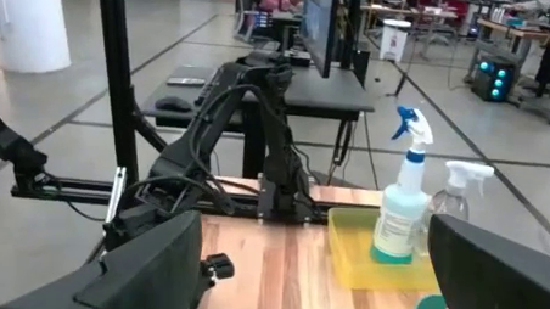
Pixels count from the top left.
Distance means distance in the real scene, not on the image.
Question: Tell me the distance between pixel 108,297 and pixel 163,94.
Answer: 4.7 feet.

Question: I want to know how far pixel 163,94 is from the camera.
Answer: 4.7 feet.

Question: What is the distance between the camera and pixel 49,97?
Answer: 12.1 feet.

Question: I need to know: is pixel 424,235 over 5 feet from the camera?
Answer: No.

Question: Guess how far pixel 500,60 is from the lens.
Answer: 16.2 feet.

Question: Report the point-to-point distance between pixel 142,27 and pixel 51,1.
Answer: 5.5 feet.

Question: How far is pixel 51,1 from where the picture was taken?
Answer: 13.3 feet.

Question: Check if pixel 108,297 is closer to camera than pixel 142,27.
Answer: Yes.

